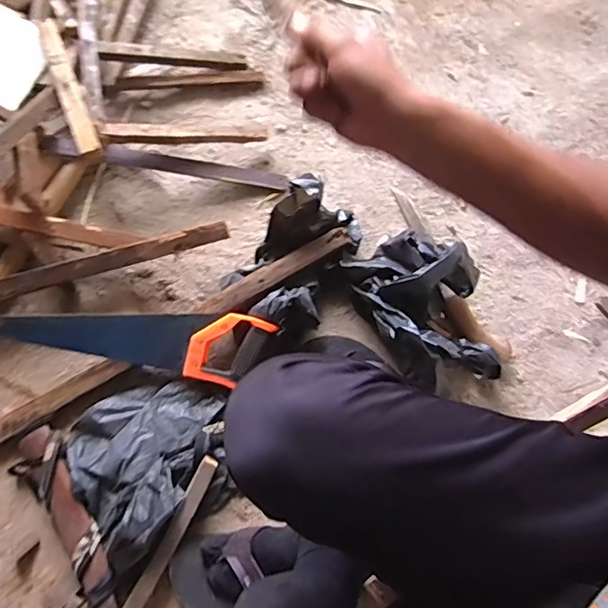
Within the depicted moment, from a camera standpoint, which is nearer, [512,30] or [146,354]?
[146,354]

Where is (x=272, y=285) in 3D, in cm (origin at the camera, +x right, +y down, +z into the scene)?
(-5.1, -3.0, 82.9)

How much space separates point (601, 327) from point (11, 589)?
1.02 metres

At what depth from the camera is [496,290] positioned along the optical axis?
90.3 centimetres

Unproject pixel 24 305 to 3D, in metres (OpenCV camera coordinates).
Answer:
(-0.468, 0.002, 0.862)

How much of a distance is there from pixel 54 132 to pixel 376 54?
0.76m

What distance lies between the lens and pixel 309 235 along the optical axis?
2.870 ft

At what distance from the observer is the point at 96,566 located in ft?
2.33

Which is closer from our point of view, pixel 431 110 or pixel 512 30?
pixel 431 110

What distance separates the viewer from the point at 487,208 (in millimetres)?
416

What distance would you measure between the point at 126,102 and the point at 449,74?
655 mm

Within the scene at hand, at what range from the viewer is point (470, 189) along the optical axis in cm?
41.2

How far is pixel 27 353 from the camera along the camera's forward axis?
853 millimetres

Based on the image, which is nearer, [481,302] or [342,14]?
[481,302]

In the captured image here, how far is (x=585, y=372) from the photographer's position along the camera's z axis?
86.3 cm

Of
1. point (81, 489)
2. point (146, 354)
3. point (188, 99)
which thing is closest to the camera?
point (81, 489)

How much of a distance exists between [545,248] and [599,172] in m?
0.07

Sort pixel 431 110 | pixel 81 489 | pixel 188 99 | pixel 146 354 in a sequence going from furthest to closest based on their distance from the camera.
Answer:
pixel 188 99, pixel 146 354, pixel 81 489, pixel 431 110

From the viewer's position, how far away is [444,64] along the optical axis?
3.417ft

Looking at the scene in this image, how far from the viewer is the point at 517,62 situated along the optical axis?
1.04 metres

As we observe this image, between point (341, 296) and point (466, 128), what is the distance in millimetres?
526

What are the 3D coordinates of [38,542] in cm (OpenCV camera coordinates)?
(-39.0, 35.1, 75.8)

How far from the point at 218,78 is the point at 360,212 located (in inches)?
16.07
